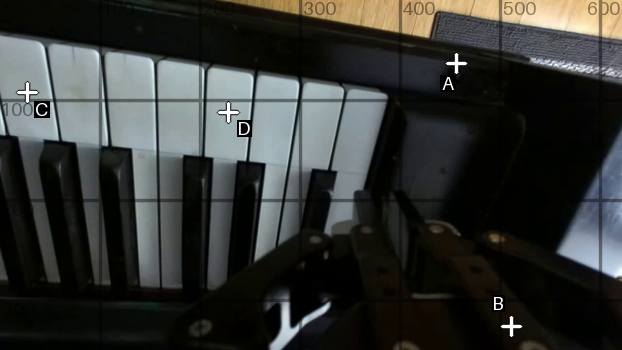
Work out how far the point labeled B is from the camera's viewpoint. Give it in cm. 7.4 centimetres
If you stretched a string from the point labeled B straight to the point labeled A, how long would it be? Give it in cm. 16.8 centimetres
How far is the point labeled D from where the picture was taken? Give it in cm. 18.5 centimetres
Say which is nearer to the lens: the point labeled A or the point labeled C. the point labeled C
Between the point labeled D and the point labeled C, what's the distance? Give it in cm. 9.4 centimetres
